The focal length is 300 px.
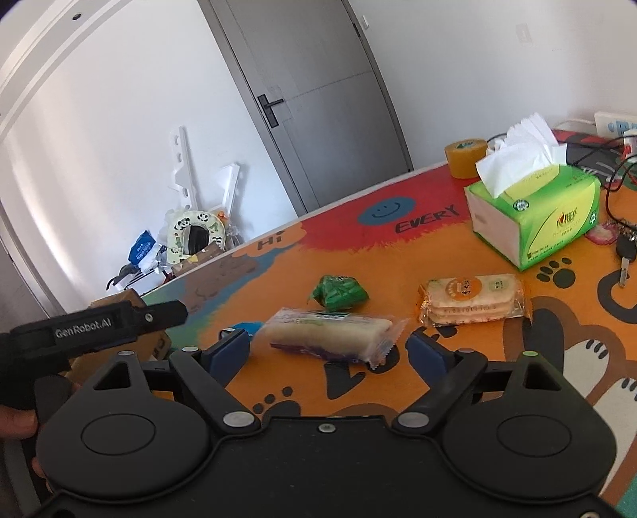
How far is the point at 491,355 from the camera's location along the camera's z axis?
190mm

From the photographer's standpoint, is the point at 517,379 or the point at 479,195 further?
the point at 479,195

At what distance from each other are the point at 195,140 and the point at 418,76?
1.396 m

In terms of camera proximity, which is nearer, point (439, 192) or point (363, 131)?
point (439, 192)

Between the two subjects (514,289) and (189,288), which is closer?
(514,289)

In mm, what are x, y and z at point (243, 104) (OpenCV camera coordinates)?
(-526, -998, 1641)

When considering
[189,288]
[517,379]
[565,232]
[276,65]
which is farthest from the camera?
[276,65]

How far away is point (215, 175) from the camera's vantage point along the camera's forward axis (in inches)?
71.57

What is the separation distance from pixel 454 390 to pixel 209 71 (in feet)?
6.728

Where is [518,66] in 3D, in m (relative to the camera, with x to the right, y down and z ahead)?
(0.535, -0.548, 0.563)

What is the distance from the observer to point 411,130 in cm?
165.8

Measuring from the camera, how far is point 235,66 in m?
1.513

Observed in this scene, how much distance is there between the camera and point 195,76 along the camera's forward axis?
1494 millimetres

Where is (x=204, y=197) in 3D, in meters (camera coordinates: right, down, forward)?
(-0.831, -0.448, 1.866)

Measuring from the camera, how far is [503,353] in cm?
18.6

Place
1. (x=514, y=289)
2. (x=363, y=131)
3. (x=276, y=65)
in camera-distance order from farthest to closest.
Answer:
(x=363, y=131)
(x=276, y=65)
(x=514, y=289)

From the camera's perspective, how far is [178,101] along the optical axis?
61.08 inches

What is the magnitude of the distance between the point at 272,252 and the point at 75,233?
7.888 feet

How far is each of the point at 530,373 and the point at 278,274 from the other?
37.7 cm

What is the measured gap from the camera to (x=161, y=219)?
1.895m

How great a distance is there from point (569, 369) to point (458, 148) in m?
0.413

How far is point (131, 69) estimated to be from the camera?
1.363 metres
